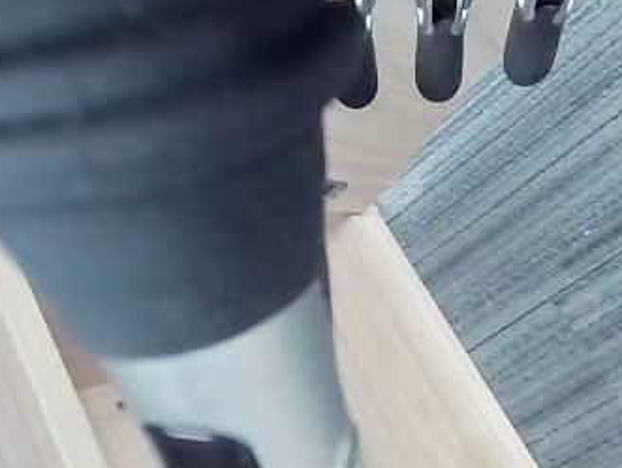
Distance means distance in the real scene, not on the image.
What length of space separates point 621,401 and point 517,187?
24.5cm

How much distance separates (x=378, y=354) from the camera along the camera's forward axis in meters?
0.620

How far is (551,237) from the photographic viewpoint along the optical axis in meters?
0.584

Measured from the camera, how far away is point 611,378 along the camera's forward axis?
1.810ft

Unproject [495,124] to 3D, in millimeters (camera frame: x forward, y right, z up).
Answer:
(617, 207, 123)

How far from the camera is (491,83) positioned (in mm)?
618

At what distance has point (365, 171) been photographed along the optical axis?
1.912 ft

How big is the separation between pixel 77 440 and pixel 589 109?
0.538 metres

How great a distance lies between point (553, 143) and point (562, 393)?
267 mm

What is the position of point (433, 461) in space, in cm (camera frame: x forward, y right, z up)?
(58.4, 12.7, -23.7)

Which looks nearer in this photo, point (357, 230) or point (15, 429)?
point (15, 429)

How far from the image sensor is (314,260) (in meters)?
0.067

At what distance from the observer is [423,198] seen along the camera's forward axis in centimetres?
66.4

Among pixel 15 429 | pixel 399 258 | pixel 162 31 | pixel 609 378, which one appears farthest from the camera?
pixel 399 258

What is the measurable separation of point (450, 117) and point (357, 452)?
60.8 centimetres

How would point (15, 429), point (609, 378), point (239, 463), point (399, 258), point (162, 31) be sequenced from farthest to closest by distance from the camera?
1. point (399, 258)
2. point (609, 378)
3. point (15, 429)
4. point (239, 463)
5. point (162, 31)

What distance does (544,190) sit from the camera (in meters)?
0.589

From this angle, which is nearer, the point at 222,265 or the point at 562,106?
the point at 222,265

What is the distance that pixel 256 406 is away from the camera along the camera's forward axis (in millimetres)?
63

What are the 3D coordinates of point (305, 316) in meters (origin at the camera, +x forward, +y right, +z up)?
(0.064, -0.001, -0.009)

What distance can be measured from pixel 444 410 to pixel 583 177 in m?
0.285

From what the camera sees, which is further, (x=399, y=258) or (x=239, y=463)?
(x=399, y=258)

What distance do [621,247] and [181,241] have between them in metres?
0.593
